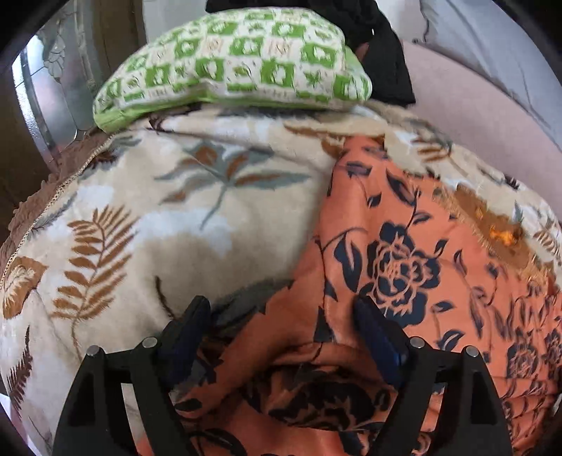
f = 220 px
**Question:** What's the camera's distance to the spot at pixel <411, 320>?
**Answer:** 4.5 inches

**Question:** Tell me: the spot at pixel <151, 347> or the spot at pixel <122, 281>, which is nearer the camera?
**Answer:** the spot at pixel <151, 347>

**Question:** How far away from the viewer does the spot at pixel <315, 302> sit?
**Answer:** 4.2 inches

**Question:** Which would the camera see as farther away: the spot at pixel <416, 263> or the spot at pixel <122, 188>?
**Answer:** the spot at pixel <122, 188>

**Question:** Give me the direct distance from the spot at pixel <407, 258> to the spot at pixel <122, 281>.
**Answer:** 8.7 inches

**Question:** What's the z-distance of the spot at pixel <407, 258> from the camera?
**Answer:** 5.4 inches

